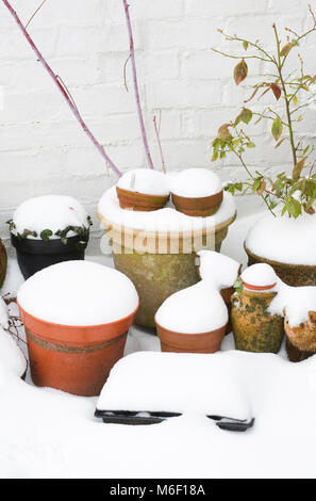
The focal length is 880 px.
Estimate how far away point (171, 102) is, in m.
2.72
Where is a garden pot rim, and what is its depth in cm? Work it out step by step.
Location: (77, 326)
Endpoints: (20, 310), (134, 314)
Apparent span = √((134 - 20)² + (314 - 310)²) = 114 px
Physical span ≈ 28.5 cm
Distance = focal length · physical span / apparent span = 880 · 28.5 / 114 = 220.0 cm
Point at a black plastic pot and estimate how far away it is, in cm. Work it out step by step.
Location: (46, 253)
Endpoints: (17, 256), (85, 246)
Apparent span = √((85 - 17)² + (256 - 246)²) = 69 px
Physical span ≈ 20.4 cm
Distance = focal length · physical span / apparent span = 880 · 20.4 / 69 = 260.2 cm
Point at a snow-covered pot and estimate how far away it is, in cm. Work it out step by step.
Location: (161, 247)
Endpoints: (114, 260), (234, 219)
Apparent span = √((234 - 114)² + (260 - 219)²) = 127 px
Physical span ≈ 35.9 cm
Distance = focal length · physical span / apparent span = 880 · 35.9 / 127 = 248.8 cm
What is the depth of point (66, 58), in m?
2.62
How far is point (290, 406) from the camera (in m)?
2.15
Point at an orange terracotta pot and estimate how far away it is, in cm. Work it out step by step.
Location: (73, 353)
Endpoints: (29, 354), (122, 352)
Apparent span = √((122 - 29)² + (354 - 352)²) = 93 px
Physical span ≈ 24.2 cm
Distance = focal length · physical span / apparent span = 880 · 24.2 / 93 = 229.0 cm
